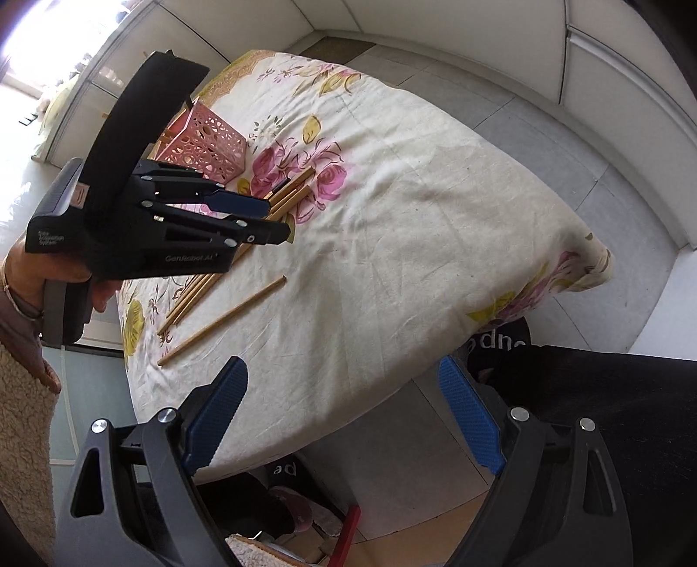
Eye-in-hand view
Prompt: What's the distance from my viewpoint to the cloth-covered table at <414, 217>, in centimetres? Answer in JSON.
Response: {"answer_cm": 18.3}

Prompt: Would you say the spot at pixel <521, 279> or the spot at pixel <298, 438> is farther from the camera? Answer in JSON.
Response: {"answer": "spot at pixel <298, 438>"}

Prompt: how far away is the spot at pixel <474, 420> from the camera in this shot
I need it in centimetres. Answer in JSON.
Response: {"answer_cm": 7.7}

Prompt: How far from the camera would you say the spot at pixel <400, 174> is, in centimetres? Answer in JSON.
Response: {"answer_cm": 19.5}

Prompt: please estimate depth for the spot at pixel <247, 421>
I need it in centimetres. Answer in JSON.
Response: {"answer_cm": 21.1}

